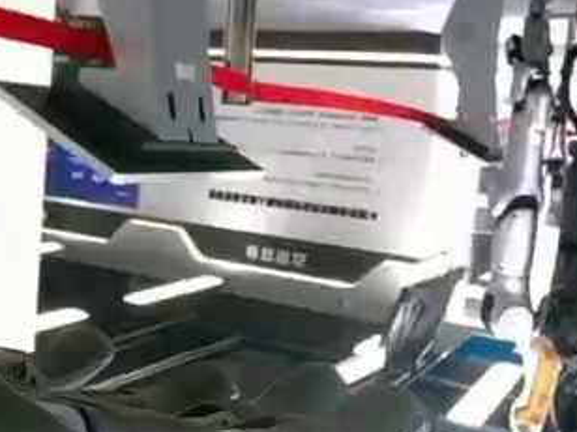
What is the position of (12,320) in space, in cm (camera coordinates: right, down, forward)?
(-135.7, 51.4, 388.0)

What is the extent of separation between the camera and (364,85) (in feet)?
25.18

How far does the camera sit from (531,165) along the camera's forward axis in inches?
74.62

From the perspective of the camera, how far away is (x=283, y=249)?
26.243 ft

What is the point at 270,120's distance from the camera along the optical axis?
7.92 meters

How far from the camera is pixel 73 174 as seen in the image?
27.754ft

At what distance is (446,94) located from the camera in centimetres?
748.3

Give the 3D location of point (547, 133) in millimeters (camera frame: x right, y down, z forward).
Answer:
(577, -188, 1890)

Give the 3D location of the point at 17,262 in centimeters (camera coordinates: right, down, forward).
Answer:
(-133.3, 23.0, 388.5)

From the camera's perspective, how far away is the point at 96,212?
8.46m

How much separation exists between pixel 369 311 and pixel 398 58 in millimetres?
2353

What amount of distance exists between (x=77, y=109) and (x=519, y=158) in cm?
104.9

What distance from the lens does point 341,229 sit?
307.74 inches

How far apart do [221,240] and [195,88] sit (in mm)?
6756

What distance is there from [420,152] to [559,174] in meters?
5.61

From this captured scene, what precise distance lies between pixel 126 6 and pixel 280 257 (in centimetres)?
671.0

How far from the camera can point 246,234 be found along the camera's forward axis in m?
8.09
